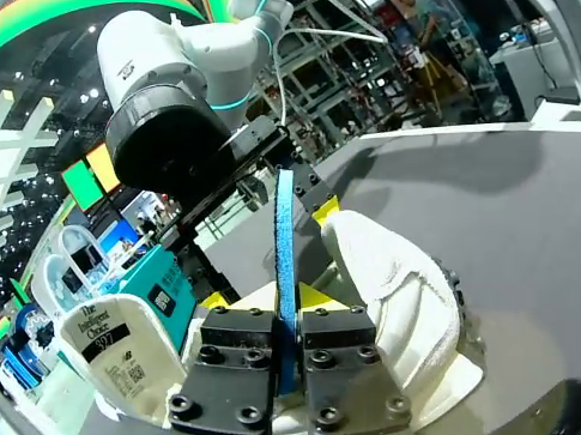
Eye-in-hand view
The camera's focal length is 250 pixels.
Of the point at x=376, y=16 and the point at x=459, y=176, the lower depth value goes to the point at x=459, y=176.
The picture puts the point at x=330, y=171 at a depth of 70.5 centimeters.
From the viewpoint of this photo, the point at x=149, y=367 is 11.4 centimeters away.
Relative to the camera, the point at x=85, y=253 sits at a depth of 460.1 centimeters.
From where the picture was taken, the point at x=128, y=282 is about 35.6 centimeters away.
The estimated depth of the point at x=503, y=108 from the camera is 130.6 centimeters.
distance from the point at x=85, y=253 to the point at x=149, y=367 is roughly 666.4 centimeters
